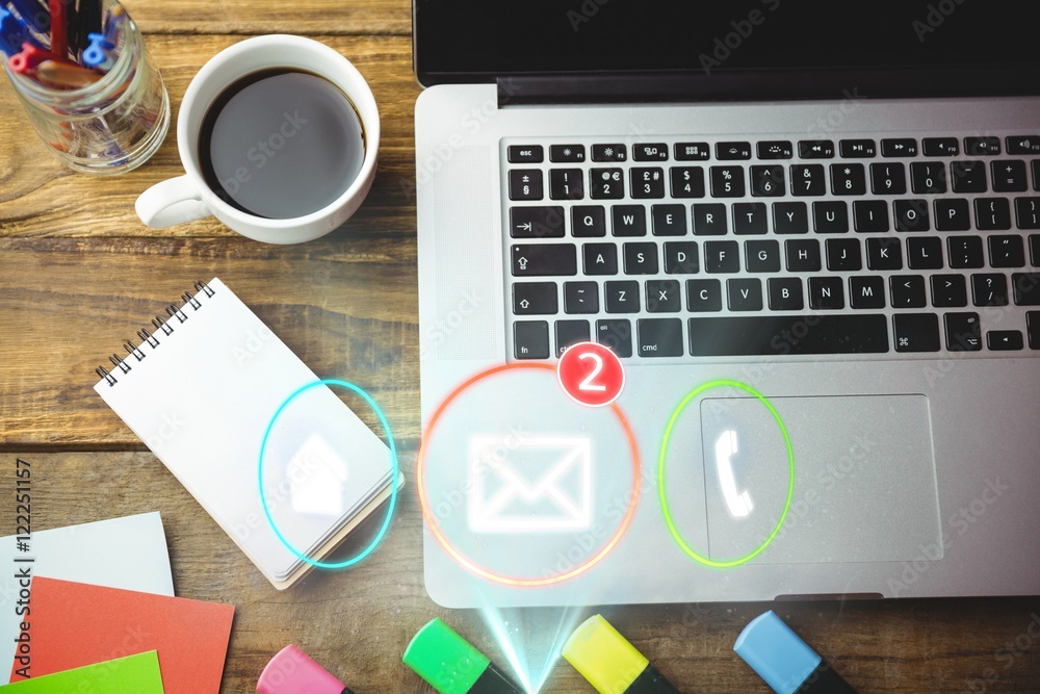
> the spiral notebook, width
8.0 cm.
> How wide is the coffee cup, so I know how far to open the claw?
9.6 cm.
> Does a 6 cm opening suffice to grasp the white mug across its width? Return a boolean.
False
